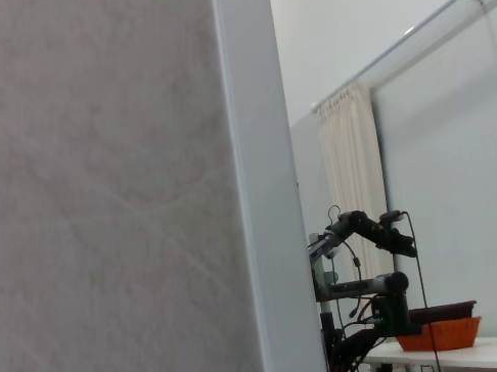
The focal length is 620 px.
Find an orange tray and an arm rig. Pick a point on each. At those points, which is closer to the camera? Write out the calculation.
Orange tray: pixel (454, 334), depth ≈ 214.1 cm
Arm rig: pixel (346, 353), depth ≈ 183.8 cm
Compare the depths: 183.8 < 214.1
Answer: arm rig
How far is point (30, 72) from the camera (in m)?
0.557
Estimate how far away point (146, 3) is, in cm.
59.3
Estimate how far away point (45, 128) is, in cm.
55.2
